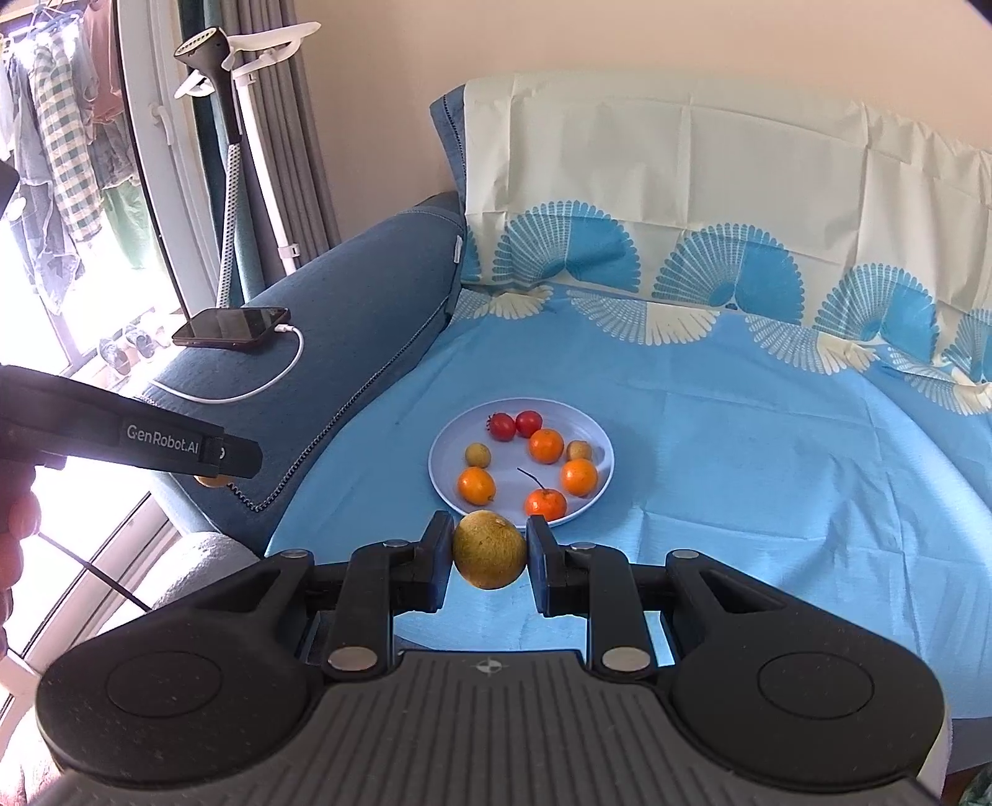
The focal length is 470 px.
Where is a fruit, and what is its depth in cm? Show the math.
Position in the image: (487, 547)
Opposite edges: (462, 575), (512, 525)
Span in pixels = sqrt((512 - 462)**2 + (575 - 525)**2) = 71 px
True span ~ 2.0 cm
Distance = focal length * true span / span in pixels = 470 * 2.0 / 71 = 13.2 cm
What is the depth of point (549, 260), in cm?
76.9
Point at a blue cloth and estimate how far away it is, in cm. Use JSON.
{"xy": [845, 491], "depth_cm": 41.4}
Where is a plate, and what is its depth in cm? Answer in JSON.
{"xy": [446, 463], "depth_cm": 50.6}
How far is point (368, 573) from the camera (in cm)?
8.4
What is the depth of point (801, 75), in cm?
49.8
